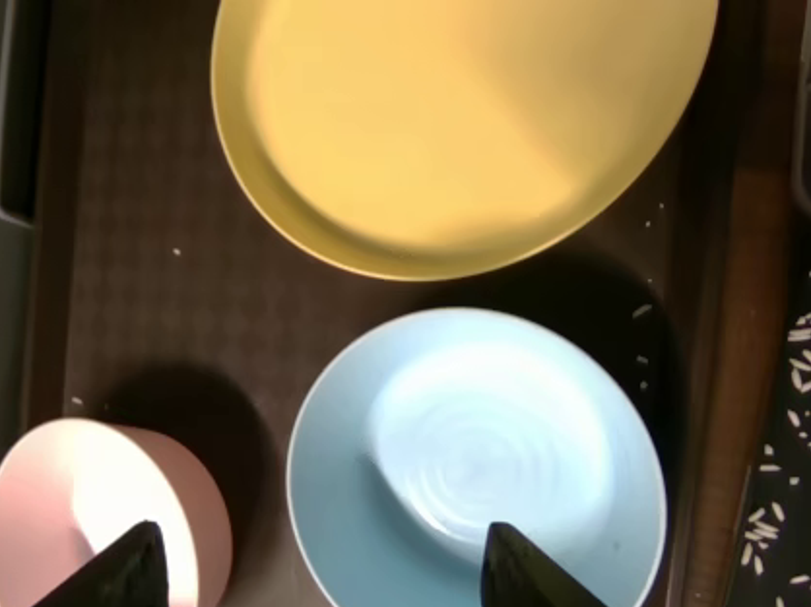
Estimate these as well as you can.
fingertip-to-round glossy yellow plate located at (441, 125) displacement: 1.9 inches to the right, 1.9 inches up, 7.4 inches forward.
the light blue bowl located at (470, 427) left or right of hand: Right.
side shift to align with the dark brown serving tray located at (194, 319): 2.3 inches to the left.
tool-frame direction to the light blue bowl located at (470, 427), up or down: Down.
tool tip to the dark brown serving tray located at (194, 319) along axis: 7.9 inches.
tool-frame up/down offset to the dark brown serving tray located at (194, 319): 1.5 inches down.
